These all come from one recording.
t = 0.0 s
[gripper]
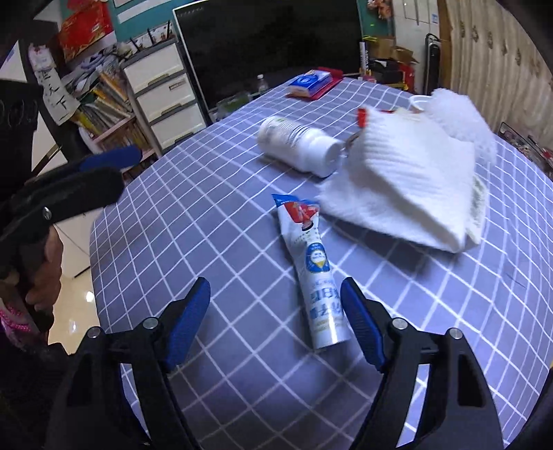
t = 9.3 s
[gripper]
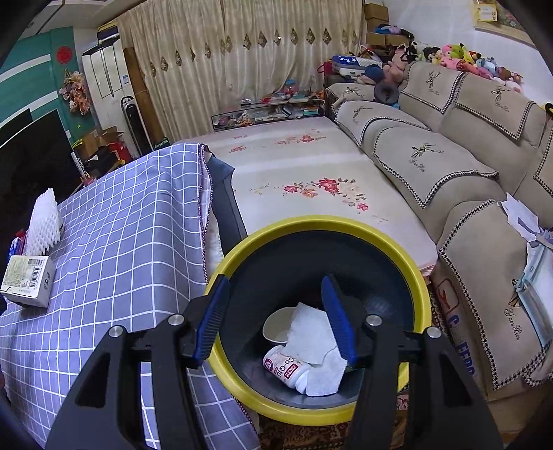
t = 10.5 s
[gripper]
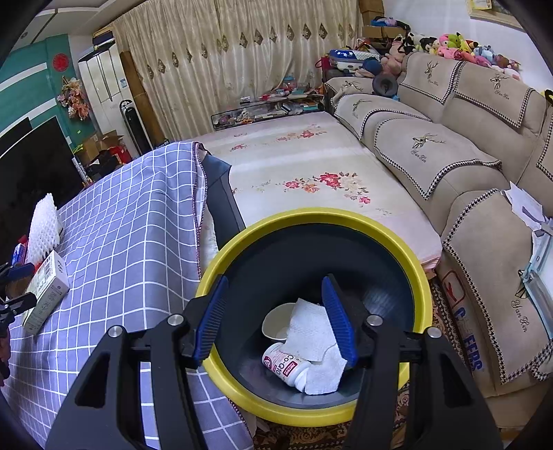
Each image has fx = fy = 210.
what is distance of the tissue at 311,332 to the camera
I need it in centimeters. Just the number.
28.2
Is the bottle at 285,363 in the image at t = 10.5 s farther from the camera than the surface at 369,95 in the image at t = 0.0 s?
no
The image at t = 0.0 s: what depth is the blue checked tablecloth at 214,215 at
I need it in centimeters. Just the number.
21.7
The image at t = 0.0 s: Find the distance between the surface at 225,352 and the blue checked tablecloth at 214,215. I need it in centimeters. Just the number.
13.7
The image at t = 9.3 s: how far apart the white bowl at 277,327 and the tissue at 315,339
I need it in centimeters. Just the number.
6.7
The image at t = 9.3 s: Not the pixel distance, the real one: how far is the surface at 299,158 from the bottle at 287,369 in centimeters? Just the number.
132.3
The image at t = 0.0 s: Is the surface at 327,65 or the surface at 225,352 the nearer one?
surface at 225,352
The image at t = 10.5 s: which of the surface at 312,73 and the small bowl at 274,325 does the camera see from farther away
surface at 312,73
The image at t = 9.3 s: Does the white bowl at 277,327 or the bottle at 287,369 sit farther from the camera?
white bowl
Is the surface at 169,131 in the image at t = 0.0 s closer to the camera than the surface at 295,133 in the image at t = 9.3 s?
yes
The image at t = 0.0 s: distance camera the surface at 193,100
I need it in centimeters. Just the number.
99.3
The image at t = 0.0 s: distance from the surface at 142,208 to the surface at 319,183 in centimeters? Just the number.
23.7
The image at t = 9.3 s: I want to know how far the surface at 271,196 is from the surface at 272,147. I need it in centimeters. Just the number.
65.9
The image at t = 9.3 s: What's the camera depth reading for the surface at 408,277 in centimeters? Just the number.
19.0
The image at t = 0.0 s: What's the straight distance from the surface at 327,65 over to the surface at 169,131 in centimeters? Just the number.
132.7
